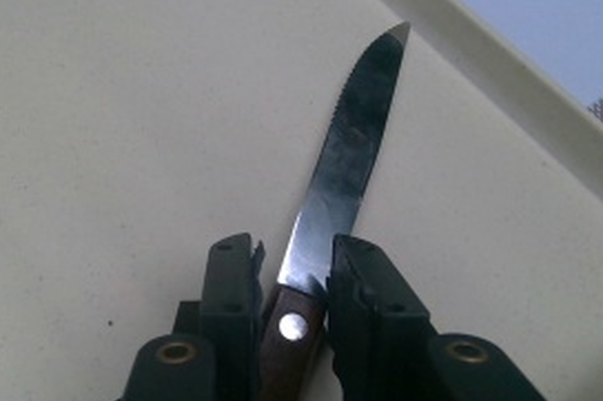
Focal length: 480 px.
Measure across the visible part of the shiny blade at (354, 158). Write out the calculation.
True span ≈ 1.5 cm
Opposite edges: (323, 148), (373, 165)
Apparent span = √((373 - 323)² + (165 - 148)²) = 53 px
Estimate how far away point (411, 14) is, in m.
0.16
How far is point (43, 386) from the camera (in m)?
0.10
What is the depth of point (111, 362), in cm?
10.5
